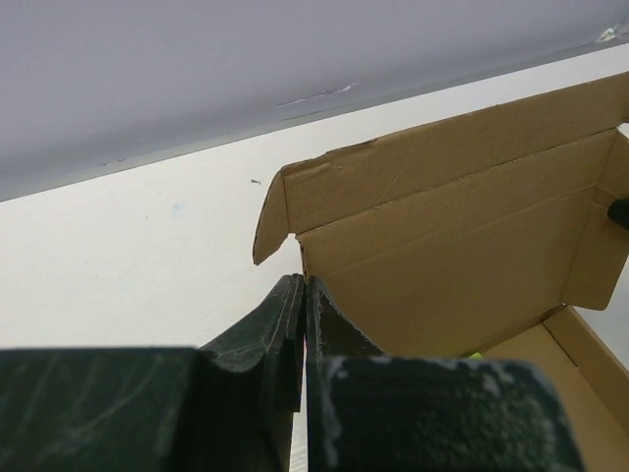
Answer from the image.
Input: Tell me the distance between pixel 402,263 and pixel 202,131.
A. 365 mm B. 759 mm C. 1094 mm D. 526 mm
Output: A.
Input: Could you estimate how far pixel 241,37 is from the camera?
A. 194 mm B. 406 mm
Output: B.
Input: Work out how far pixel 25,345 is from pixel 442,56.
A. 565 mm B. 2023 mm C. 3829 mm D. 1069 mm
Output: A.
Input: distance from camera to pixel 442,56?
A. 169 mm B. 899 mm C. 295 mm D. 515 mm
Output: D.
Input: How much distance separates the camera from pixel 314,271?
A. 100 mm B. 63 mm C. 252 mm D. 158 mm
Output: D.
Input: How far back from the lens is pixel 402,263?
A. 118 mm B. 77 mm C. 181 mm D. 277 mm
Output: C.
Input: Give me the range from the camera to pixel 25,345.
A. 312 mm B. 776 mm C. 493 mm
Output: A.
